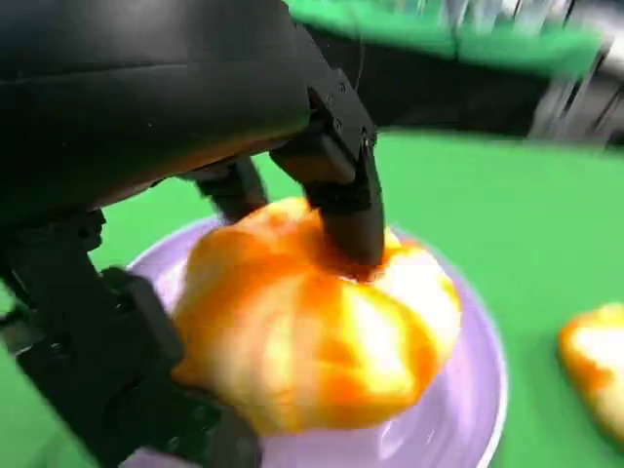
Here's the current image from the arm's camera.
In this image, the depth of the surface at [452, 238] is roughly 304 millimeters.
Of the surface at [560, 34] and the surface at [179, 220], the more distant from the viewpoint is the surface at [560, 34].
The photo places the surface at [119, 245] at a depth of 267 millimeters.
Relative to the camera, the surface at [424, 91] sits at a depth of 757 millimeters.
